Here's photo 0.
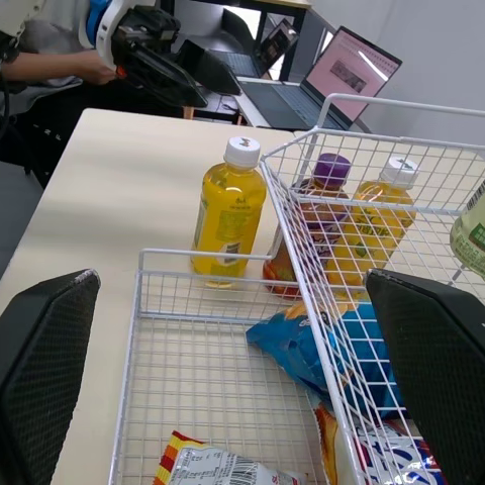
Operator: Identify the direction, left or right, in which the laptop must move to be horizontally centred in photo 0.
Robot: left
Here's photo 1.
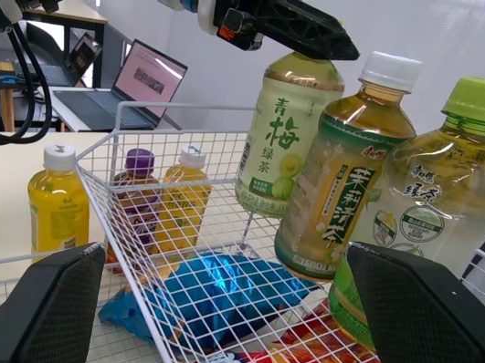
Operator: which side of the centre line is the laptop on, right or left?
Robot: left
